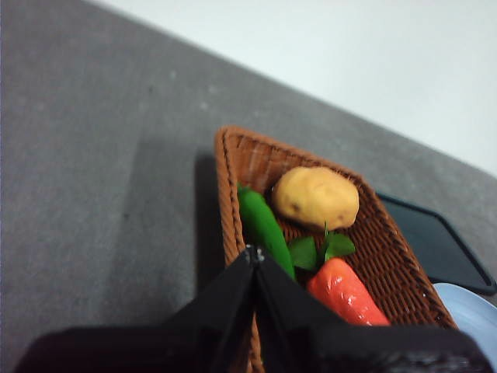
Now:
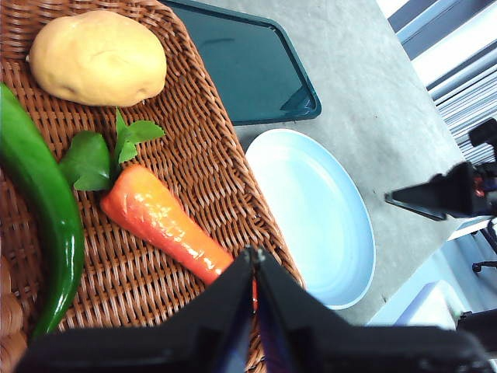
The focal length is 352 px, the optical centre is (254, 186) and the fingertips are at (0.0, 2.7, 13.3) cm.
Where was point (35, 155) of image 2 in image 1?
[276, 233]
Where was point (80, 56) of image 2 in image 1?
[308, 185]
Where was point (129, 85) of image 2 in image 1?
[334, 210]
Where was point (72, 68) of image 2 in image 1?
[302, 192]
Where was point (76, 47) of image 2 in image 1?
[307, 180]
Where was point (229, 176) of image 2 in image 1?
[414, 294]
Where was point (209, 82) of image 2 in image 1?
[392, 221]
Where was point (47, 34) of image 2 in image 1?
[290, 173]
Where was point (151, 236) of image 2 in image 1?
[347, 313]
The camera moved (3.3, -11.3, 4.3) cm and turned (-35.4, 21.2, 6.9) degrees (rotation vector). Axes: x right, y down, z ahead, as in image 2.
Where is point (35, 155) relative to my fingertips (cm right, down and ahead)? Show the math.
In image 1: (276, 233)
Lens distortion: small
With the camera's turn undone = (276, 233) rotated by (35.4, -21.2, -6.9) degrees = (123, 0)
Parallax in y = 0 − 155 = -155 px
Pixels from centre = 0 − 186 = -186 px
Depth = (focal length × move down − pixels from centre × move ahead) ÷ parallax = (352 × (-11.3) − (-186) × 4.3) ÷ (-155) = (-3977.6 − (-799.8)) ÷ (-155) = -3177.8 ÷ (-155) = 20.5 cm
Right of the camera = (x − centre x) × depth ÷ focal length = (35 − 254) × 20.5 ÷ 352 = -12.8 cm
Down from the camera = (y − centre y) × depth ÷ focal length = (155 − 186) × 20.5 ÷ 352 = -1.8 cm
Offset = (right, down, depth) − fingertips = (-12.8, -1.8, 20.5) − (0.0, 2.7, 13.3) = (-12.8, -4.5, 7.2) cm
Between the fingers? no
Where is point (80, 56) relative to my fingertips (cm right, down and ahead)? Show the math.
In image 1: (308, 185)
Lens distortion: small
With the camera's turn undone = (308, 185) rotated by (35.4, -21.2, -6.9) degrees = (152, -70)
Parallax in y = -70 − 56 = -126 px
Pixels from centre = -70 − 186 = -256 px
Depth = (focal length × move down − pixels from centre × move ahead) ÷ parallax = (352 × (-11.3) − (-256) × 4.3) ÷ (-126) = (-3977.6 − (-1100.8)) ÷ (-126) = -2876.8 ÷ (-126) = 22.8 cm
Right of the camera = (x − centre x) × depth ÷ focal length = (80 − 254) × 22.8 ÷ 352 = -11.3 cm
Down from the camera = (y − centre y) × depth ÷ focal length = (56 − 186) × 22.8 ÷ 352 = -8.4 cm
Offset = (right, down, depth) − fingertips = (-11.3, -8.4, 22.8) − (0.0, 2.7, 13.3) = (-11.3, -11.1, 9.5) cm
Between the fingers? no
